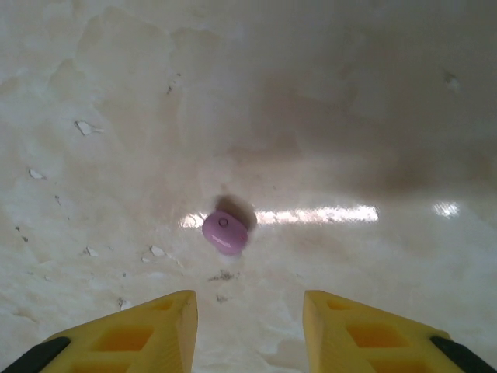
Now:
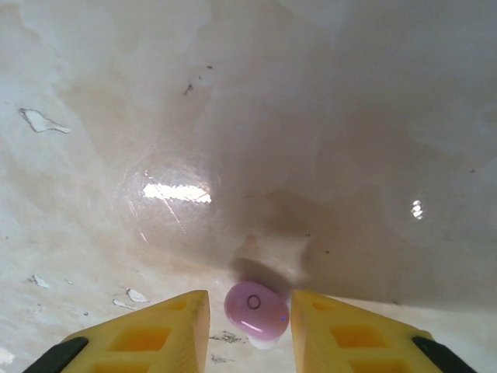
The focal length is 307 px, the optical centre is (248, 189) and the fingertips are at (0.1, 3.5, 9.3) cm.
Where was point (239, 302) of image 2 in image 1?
[212, 222]
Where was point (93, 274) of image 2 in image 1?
[126, 238]
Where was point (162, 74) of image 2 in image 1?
[153, 84]
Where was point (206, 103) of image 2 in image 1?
[181, 98]
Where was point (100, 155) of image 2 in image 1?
[123, 143]
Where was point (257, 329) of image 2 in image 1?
[226, 244]
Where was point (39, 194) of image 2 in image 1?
[88, 180]
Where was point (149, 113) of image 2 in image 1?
[149, 110]
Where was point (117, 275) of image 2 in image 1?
[142, 235]
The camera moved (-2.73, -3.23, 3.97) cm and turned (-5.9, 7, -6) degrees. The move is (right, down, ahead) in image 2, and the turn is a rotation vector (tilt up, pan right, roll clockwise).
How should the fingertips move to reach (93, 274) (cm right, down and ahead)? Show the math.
In image 1: (126, 238)
Lens distortion: small
With the camera's turn undone = (126, 238) rotated by (5.9, -7, 6) degrees = (78, 192)
Parallax in y = 192 - 274 = -82 px
Pixels from centre = 192 - 189 = 3 px
Depth = (focal length * move down - pixels from centre * move ahead) / parallax = (307 * (-3.23) - 3 * 3.97) / (-82) = (-991.61 - 11.91) / (-82) = -1003.52 / (-82) = 12.2 cm
Right of the camera = (x - centre x) * depth / focal length = (93 - 248) * 12.2 / 307 = -6.2 cm
Down from the camera = (y - centre y) * depth / focal length = (274 - 189) * 12.2 / 307 = 3.4 cm
From the fingertips = (right, down, depth) - fingertips = (-6.2, 3.4, 12.2) - (0.1, 3.5, 9.3) = (-6.3, -0.1, 2.9) cm
Between the fingers? no
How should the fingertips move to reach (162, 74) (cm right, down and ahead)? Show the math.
In image 1: (153, 84)
Lens distortion: small
With the camera's turn undone = (153, 84) rotated by (5.9, -7, 6) degrees = (119, 29)
Parallax in y = 29 - 74 = -45 px
Pixels from centre = 29 - 189 = -160 px
Depth = (focal length * move down - pixels from centre * move ahead) / parallax = (307 * (-3.23) - (-160) * 3.97) / (-45) = (-991.61 - (-635.2)) / (-45) = -356.41 / (-45) = 7.9 cm
Right of the camera = (x - centre x) * depth / focal length = (162 - 248) * 7.9 / 307 = -2.2 cm
Down from the camera = (y - centre y) * depth / focal length = (74 - 189) * 7.9 / 307 = -3.0 cm
From the fingertips = (right, down, depth) - fingertips = (-2.2, -3.0, 7.9) - (0.1, 3.5, 9.3) = (-2.3, -6.5, -1.4) cm
Between the fingers? no
